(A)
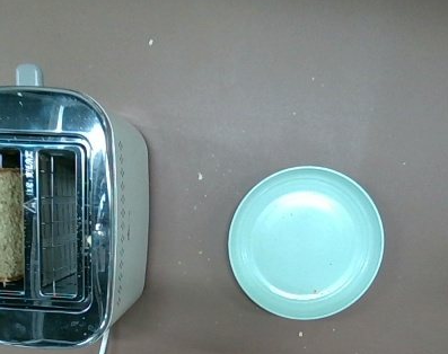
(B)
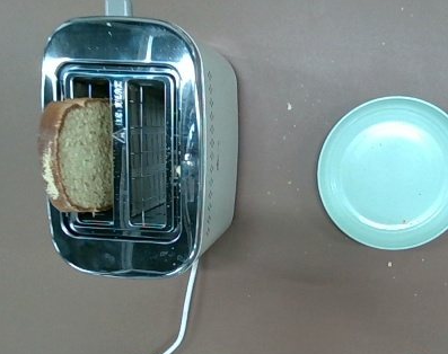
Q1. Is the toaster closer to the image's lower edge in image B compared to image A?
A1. No.

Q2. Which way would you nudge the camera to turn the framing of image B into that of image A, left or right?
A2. Right.

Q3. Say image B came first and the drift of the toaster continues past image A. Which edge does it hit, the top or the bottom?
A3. The bottom.

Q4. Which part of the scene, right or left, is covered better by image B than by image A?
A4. Left.

